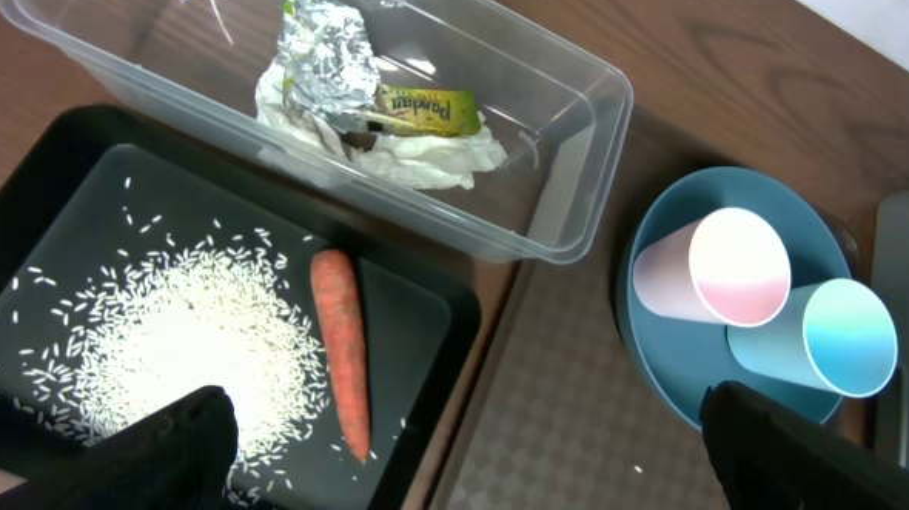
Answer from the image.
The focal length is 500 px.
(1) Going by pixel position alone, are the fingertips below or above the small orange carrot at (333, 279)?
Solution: Below.
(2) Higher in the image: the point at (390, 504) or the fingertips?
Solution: The fingertips.
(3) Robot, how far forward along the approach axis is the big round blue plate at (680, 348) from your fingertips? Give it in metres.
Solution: 0.238m.
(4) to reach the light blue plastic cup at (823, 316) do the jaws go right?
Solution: Yes.
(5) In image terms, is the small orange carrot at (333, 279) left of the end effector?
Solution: Yes.
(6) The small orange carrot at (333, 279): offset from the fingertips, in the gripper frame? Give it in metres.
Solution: Left 0.081m, down 0.089m, forward 0.194m.
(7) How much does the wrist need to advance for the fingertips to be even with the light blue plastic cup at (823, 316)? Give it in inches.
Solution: 8.8in.
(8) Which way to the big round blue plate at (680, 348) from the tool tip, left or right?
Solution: Right.
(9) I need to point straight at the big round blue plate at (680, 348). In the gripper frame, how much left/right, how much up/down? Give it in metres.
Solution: Right 0.167m, down 0.179m.
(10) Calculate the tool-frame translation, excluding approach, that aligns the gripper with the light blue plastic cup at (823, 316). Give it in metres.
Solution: Right 0.258m, down 0.139m.
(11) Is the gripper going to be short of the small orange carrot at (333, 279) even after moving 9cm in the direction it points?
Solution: Yes.
